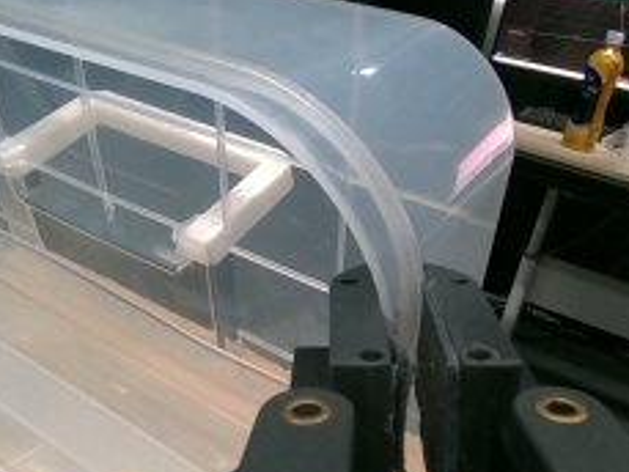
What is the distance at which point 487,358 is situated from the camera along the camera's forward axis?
79 millimetres

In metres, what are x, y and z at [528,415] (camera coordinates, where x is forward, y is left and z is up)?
(0.070, -0.026, -0.022)

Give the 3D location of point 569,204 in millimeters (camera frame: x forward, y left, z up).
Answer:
(1582, -692, 85)

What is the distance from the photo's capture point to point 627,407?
1603mm

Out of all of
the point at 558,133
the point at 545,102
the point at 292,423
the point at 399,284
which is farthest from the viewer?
the point at 545,102

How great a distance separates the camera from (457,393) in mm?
77

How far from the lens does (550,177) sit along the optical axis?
3.262 ft

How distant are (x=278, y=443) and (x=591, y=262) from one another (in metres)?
1.824

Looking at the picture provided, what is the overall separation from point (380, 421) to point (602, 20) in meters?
1.475

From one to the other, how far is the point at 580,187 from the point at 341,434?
1.016 m

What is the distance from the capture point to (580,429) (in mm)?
66

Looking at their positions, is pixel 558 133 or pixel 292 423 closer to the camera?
pixel 292 423

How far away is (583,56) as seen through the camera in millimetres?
1353

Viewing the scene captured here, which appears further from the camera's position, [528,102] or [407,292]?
[528,102]

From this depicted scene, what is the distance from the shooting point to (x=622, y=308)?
148.6 centimetres

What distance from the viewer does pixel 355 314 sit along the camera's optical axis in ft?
0.307

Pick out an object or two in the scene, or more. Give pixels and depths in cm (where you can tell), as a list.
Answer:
- bottle (597, 94): 110.9 cm
- white handle (185, 135)

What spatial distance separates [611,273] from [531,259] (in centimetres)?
33.0
